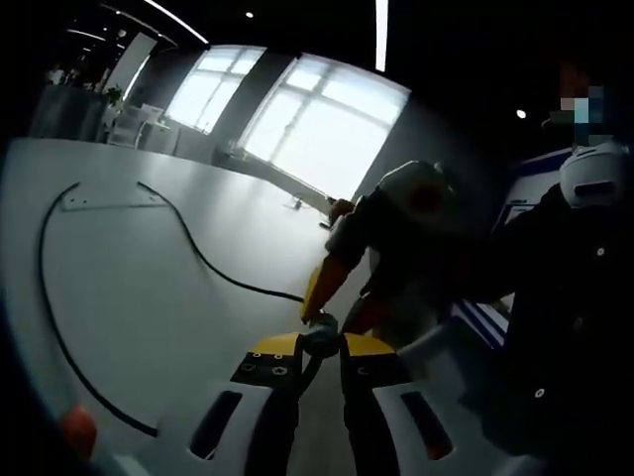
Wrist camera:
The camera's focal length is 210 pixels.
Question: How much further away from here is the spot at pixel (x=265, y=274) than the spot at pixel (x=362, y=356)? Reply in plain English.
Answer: Just about 13.6 inches.

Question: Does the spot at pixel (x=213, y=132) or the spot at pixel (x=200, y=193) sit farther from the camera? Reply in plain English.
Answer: The spot at pixel (x=213, y=132) is more distant.

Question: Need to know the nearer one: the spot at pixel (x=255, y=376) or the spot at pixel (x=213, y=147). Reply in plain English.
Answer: The spot at pixel (x=255, y=376) is nearer the lens.

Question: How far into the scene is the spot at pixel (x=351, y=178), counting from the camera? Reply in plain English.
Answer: Maybe 95.6 inches.

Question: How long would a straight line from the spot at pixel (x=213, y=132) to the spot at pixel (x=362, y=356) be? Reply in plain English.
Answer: ~149.0 inches

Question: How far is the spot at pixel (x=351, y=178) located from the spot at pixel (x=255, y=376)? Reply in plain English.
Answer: It comes to 99.2 inches.

